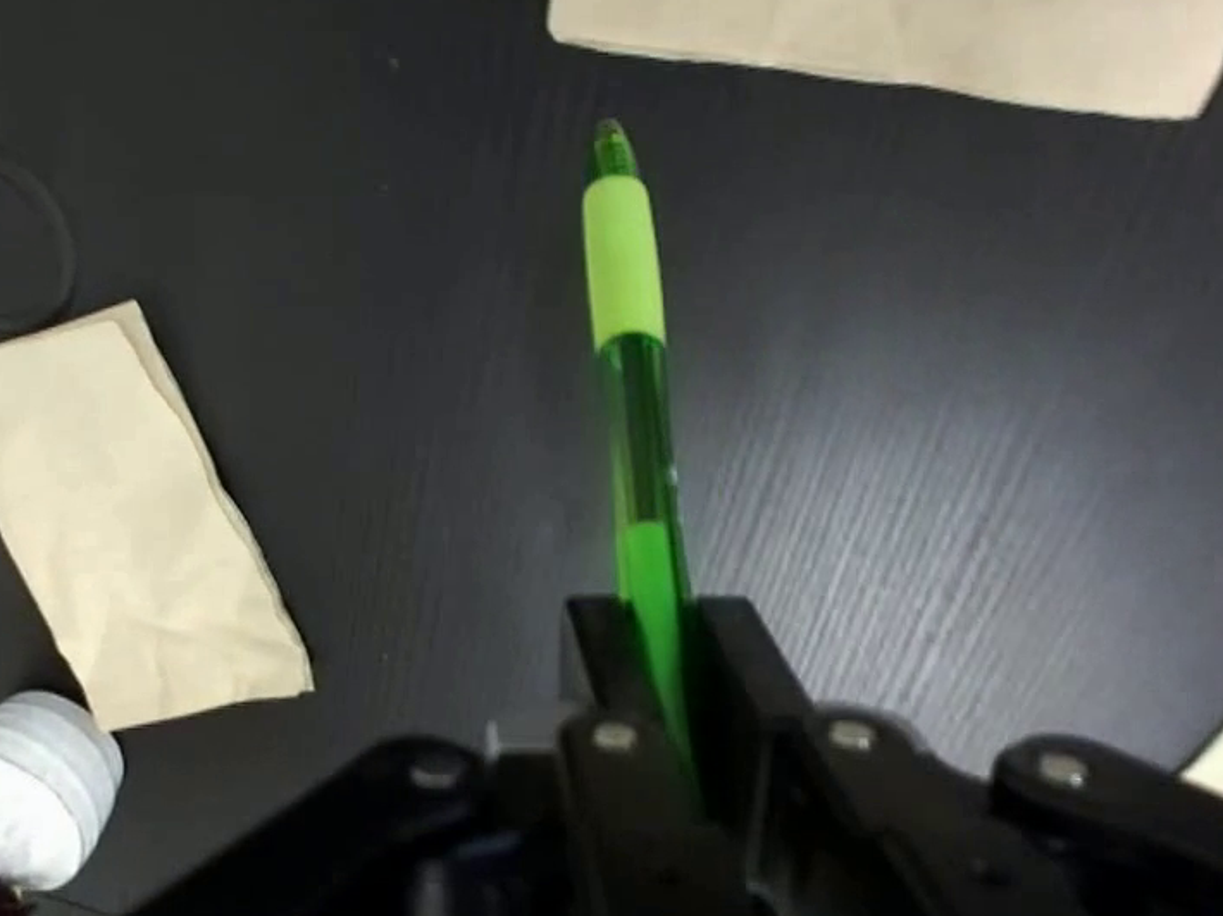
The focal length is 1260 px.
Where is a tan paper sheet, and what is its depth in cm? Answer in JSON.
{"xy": [59, 405], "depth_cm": 46.5}
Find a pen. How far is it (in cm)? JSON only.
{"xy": [617, 207], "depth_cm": 18.9}
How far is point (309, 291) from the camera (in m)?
0.413
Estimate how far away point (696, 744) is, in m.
0.154
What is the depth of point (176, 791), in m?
0.564
